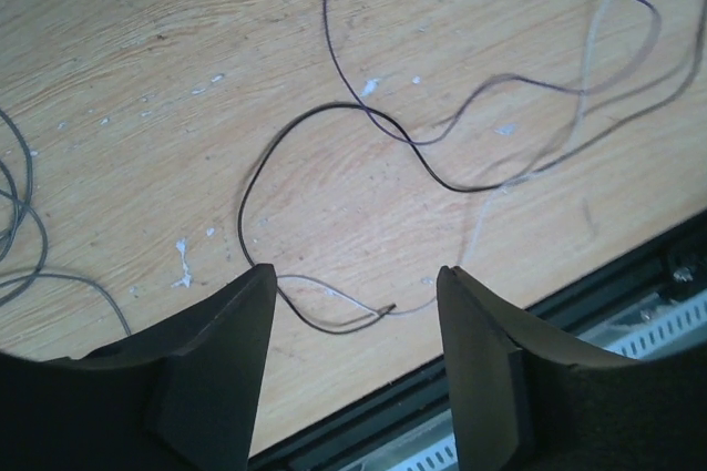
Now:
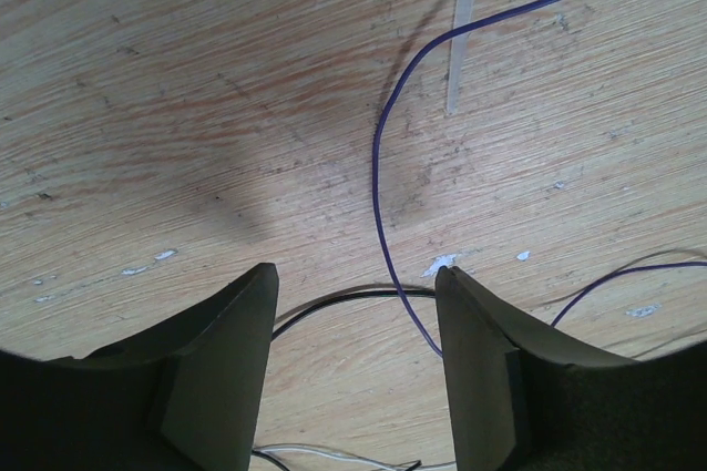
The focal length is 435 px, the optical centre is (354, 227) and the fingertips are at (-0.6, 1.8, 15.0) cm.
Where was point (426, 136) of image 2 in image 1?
out of view
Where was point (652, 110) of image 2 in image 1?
out of view
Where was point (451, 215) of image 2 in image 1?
[369, 49]
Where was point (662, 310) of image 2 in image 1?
[518, 130]
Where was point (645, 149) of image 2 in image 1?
[458, 6]
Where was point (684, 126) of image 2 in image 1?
out of view
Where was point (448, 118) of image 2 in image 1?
out of view
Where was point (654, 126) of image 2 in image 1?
out of view
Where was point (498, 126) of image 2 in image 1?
out of view
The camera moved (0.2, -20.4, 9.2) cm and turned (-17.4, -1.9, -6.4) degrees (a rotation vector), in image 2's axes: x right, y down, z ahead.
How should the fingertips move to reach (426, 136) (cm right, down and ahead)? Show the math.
Same point in image 1: out of view, so can't triangulate
Depth: about 14.0 cm
Right of the camera = (x - centre x) * depth / focal length = (426 - 354) * 14.0 / 435 = 2.3 cm
Down from the camera = (y - centre y) * depth / focal length = (136 - 227) * 14.0 / 435 = -2.9 cm
Offset = (right, down, depth) - fingertips = (2.3, -2.9, 14.0) - (-0.6, 1.8, 15.0) = (2.9, -4.7, -1.0) cm
Between the fingers? no
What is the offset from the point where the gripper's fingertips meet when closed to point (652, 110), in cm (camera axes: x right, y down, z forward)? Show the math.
Same point in image 1: out of view, so can't triangulate
Depth: about 14.2 cm
Right of the camera: about 9.9 cm
Down from the camera: about -3.9 cm
Offset = (right, down, depth) - fingertips = (9.9, -3.9, 14.2) - (-0.6, 1.8, 15.0) = (10.5, -5.7, -0.8) cm
Between the fingers? no
